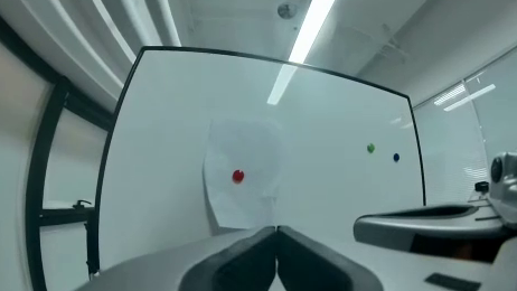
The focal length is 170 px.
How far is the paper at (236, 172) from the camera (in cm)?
45.4
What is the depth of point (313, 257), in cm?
7.1
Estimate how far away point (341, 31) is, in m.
1.778
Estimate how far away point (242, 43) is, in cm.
194.2
